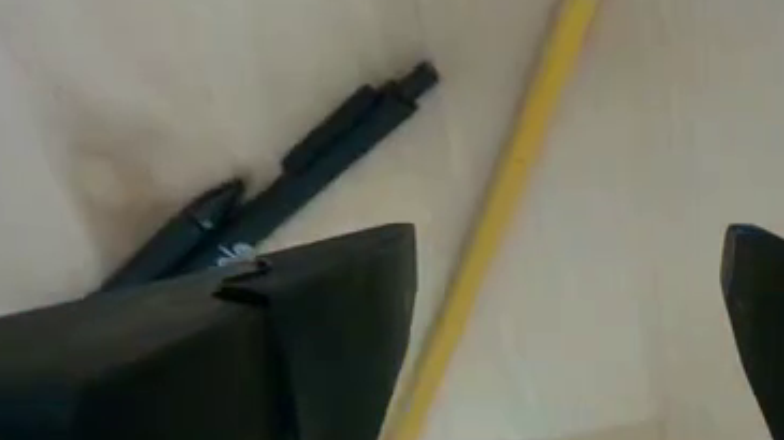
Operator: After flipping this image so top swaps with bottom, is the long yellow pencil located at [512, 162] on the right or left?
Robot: right
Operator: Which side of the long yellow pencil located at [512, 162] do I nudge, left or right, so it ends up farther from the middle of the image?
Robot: left
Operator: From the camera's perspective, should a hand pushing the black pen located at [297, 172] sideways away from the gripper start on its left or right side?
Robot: right
